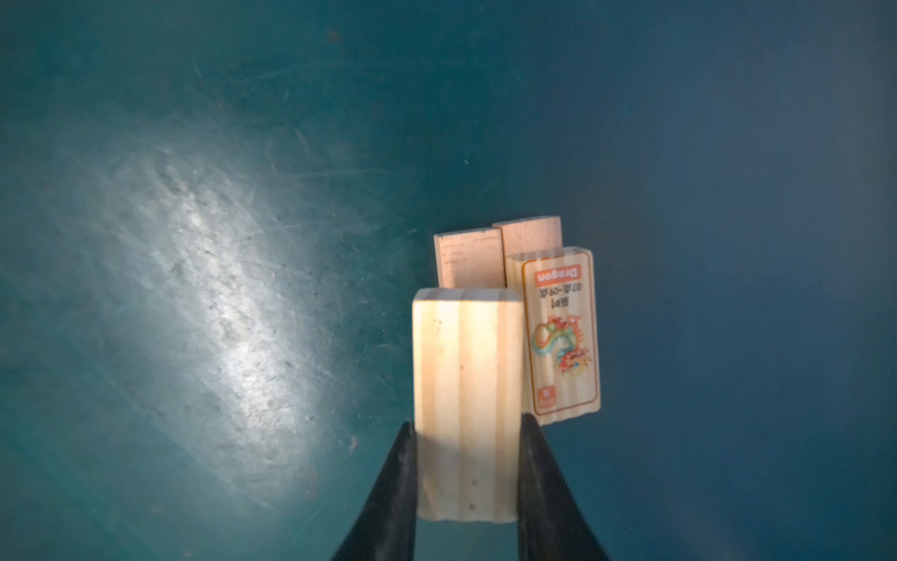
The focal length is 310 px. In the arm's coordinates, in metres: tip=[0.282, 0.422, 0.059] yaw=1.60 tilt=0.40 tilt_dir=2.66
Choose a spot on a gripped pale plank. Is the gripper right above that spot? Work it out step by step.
Gripped pale plank: at (466, 403)
Going straight down, the gripper lands at: (447, 436)
Gap right in the image ≈ 0.002 m
Gap up in the image ≈ 0.017 m
Image right, in the arm's axes = (cos(yaw), sin(yaw)) = (cos(1.60), sin(1.60)) = (-0.029, 1.000)
Image up, in the arm's axes = (-sin(yaw), cos(yaw)) = (-1.000, -0.029)
Move = gap right * image right + gap up * image up = 0.002 * (-0.029, 1.000) + 0.017 * (-1.000, -0.029) = (-0.017, 0.002) m
New position = tip + move = (0.282, 0.422) + (-0.017, 0.002) = (0.265, 0.424) m
Distance to move = sqrt((-0.017)^2 + 0.002^2) = 0.017 m
Lined up (within 0.02 m)? 0.017 < 0.02, so yes
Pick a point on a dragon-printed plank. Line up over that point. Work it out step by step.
Dragon-printed plank: at (563, 334)
Going straight down, the gripper lands at: (447, 436)
Gap right in the image ≈ 0.049 m
Gap up in the image ≈ 0.020 m
Image right, in the arm's axes = (cos(yaw), sin(yaw)) = (cos(1.60), sin(1.60)) = (-0.029, 1.000)
Image up, in the arm's axes = (-sin(yaw), cos(yaw)) = (-1.000, -0.029)
Move = gap right * image right + gap up * image up = 0.049 * (-0.029, 1.000) + 0.020 * (-1.000, -0.029) = (-0.021, 0.048) m
New position = tip + move = (0.282, 0.422) + (-0.021, 0.048) = (0.261, 0.470) m
Distance to move = sqrt((-0.021)^2 + 0.048^2) = 0.052 m
Lined up to begin with (within 0.02 m)? 0.052 >= 0.02, so no
